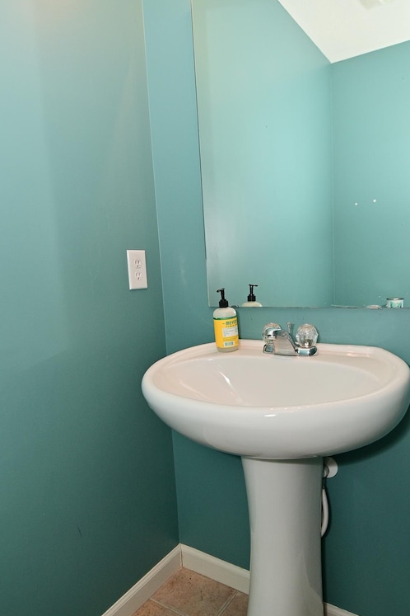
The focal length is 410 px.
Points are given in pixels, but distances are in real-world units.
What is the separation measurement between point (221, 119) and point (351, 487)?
3.71 ft

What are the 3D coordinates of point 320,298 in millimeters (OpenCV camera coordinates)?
(313, -23, 1095)

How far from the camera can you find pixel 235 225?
1.26 metres

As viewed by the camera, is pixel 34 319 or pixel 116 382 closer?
pixel 34 319

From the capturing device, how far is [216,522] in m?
1.37

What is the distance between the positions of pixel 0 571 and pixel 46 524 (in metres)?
0.13

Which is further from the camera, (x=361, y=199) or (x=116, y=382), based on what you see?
(x=116, y=382)

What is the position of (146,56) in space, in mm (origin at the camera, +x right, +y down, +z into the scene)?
(-182, -787, 1320)

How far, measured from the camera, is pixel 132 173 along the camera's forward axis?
1.27m

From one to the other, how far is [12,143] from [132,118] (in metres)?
0.43

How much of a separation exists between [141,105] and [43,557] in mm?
1317

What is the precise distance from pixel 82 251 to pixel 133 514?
2.74 feet

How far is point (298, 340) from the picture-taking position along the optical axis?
109cm

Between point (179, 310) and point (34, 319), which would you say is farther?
point (179, 310)

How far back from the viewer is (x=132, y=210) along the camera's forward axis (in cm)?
127

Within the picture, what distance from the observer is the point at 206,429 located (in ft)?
2.41

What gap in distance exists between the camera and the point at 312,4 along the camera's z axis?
3.65ft

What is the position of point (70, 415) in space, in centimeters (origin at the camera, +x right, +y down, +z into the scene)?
(-36, 29, 109)

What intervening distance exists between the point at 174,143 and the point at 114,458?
990mm

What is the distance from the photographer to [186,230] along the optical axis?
4.28 ft

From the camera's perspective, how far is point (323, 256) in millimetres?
1111
